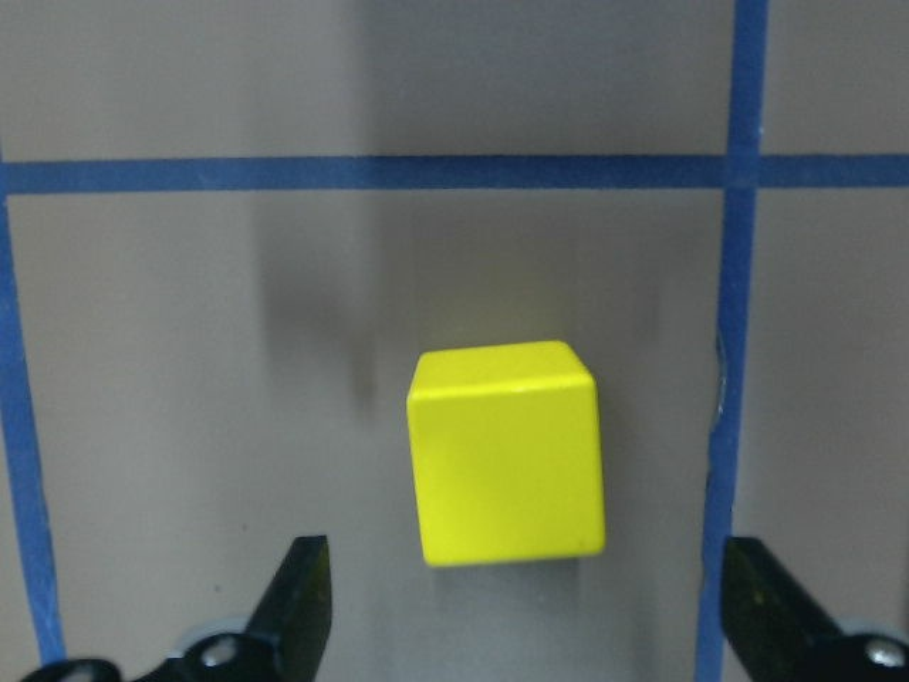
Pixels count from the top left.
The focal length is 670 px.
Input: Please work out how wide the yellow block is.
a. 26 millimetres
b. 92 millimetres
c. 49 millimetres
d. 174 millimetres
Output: c
